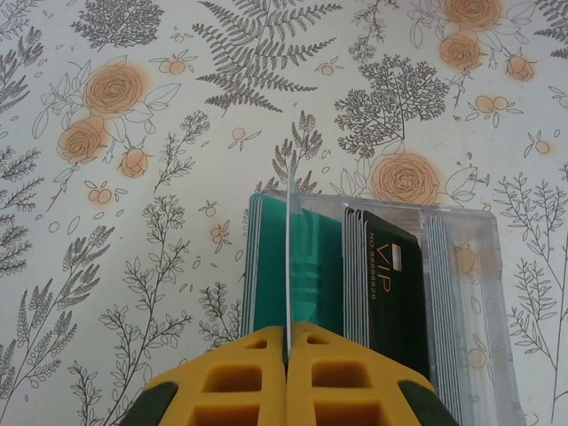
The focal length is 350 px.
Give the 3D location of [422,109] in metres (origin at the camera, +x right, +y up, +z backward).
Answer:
(0.089, 0.065, -0.219)

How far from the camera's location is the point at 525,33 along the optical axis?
237 millimetres

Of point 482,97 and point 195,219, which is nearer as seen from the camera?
point 195,219

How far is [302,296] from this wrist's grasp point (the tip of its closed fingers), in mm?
37

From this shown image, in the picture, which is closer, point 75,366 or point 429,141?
point 75,366

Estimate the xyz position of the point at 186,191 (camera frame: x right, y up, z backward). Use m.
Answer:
(-0.055, 0.013, -0.205)

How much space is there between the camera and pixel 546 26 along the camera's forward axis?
23.8cm

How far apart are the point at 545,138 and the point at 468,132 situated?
1.83 inches

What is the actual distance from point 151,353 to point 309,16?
9.34 inches

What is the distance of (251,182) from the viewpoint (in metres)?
0.206

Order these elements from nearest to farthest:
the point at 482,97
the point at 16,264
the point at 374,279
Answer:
the point at 374,279 → the point at 16,264 → the point at 482,97

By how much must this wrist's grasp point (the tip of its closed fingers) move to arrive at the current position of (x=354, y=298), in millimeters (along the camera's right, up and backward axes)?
(25, 4, -32)

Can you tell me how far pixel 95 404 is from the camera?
171 millimetres

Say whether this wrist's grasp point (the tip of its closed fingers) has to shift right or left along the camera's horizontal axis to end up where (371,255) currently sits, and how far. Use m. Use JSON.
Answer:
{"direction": "right", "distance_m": 0.032}

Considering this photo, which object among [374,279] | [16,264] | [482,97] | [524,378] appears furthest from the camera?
[482,97]

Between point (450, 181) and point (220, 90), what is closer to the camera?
point (450, 181)

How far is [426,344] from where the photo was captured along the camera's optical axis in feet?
0.425

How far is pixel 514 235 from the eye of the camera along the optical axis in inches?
7.61

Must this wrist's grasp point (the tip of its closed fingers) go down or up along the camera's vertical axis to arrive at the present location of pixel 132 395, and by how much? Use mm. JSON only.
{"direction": "down", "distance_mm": 55}

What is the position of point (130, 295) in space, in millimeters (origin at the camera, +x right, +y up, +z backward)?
(-80, -44, -187)

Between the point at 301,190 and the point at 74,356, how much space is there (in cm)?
14.9

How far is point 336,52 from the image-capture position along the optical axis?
234 millimetres

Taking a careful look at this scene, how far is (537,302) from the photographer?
0.182 metres

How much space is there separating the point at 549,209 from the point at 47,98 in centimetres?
31.7

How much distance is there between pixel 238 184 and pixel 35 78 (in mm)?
160

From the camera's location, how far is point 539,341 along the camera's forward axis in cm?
17.6

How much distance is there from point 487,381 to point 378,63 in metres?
0.196
